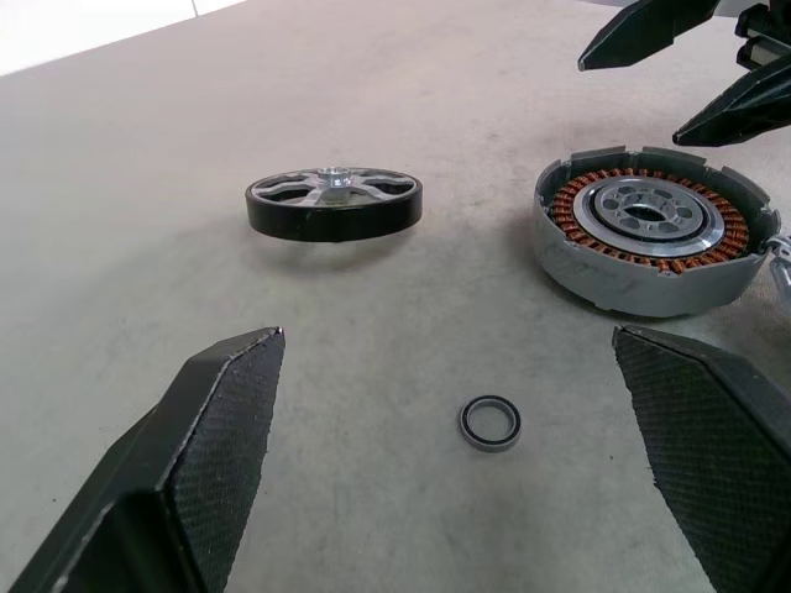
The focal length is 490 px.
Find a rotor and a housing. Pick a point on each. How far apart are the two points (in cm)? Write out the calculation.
Rotor: at (334, 205), depth: about 20.0 cm
Housing: at (650, 227), depth: about 19.4 cm
Difference in the image plane: about 12.8 cm
Depth difference = 20.0 - 19.4 = 0.6 cm
Distance = sqrt(difference in the image plane^2 + depth difference^2) = sqrt(12.8^2 + 0.6^2) = 12.8 cm
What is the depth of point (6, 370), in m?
0.197
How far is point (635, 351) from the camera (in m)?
0.093
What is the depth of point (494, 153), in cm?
30.2
